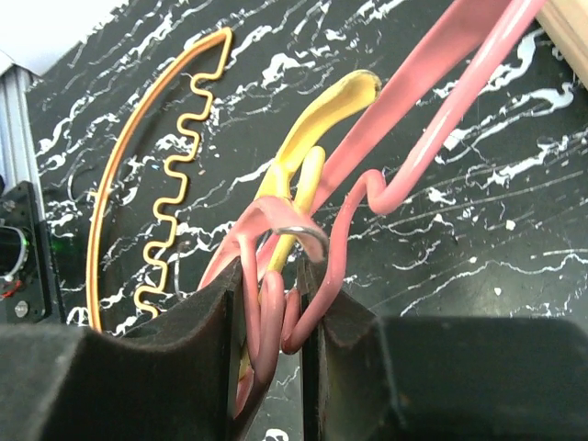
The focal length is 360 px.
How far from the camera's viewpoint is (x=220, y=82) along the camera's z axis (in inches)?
15.50

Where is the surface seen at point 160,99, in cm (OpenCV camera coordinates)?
(-15.9, -14.7, 42.6)

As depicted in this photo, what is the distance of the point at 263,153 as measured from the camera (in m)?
0.355

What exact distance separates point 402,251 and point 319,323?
22.2 centimetres

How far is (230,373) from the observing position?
101 mm

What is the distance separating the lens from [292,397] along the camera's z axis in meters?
0.298

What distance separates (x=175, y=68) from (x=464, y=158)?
0.329m

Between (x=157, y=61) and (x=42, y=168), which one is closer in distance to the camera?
(x=157, y=61)

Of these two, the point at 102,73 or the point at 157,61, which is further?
the point at 102,73

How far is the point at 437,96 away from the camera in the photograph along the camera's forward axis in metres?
0.299

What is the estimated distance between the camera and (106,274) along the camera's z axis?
406 millimetres

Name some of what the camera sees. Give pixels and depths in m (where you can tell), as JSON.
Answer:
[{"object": "pink hanger", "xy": [441, 120]}, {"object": "yellow hanger", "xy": [326, 105]}, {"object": "bench", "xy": [459, 231], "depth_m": 0.273}]

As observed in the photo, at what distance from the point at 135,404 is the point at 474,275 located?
265mm

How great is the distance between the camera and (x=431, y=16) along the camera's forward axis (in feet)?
1.030

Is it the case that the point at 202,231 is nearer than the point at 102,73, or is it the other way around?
the point at 202,231

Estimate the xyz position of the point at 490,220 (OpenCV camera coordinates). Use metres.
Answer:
(0.145, -0.003, 0.266)

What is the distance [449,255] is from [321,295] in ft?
0.682

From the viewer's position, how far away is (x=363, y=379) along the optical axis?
1.81 inches
